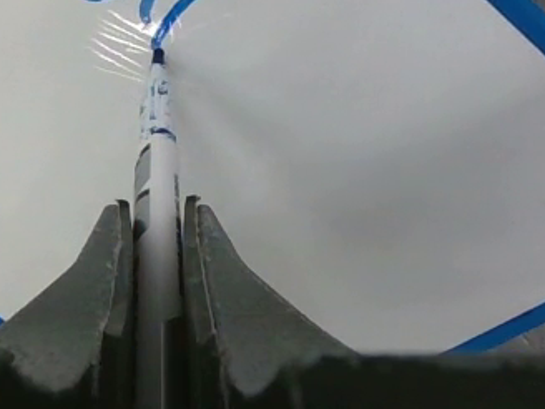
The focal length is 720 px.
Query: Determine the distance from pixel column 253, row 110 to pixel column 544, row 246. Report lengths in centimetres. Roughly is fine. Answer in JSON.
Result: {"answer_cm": 8}
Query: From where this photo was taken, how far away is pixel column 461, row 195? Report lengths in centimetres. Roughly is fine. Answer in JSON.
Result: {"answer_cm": 20}
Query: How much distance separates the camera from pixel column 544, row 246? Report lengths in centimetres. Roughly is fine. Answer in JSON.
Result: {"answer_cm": 20}
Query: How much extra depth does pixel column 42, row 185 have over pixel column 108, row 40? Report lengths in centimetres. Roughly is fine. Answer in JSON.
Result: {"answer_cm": 4}
